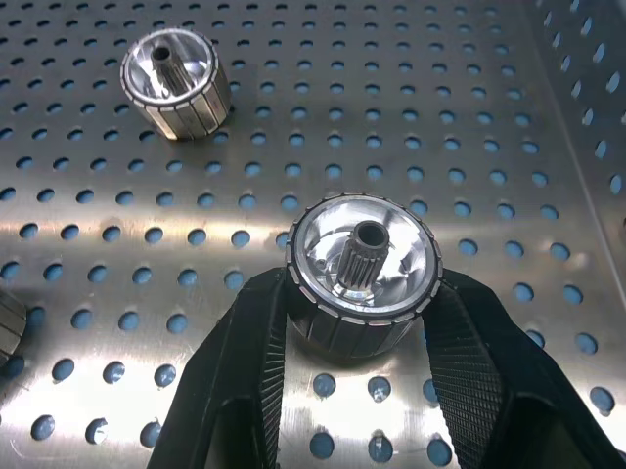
distance from camera to the metal roller near (363,256): 0.08 m
farther from viewpoint the surface at (134,152) vs the surface at (351,63): The surface at (351,63)
Euclidean the metal roller near (363,256)–the surface at (231,191): 0.07 m
the surface at (418,53) depth value: 0.18 m
camera depth of the surface at (581,63): 0.16 m
range to the surface at (602,84): 0.14 m
the surface at (231,191) range from camera: 0.14 m
measured distance the surface at (602,84) to the surface at (418,53): 0.07 m
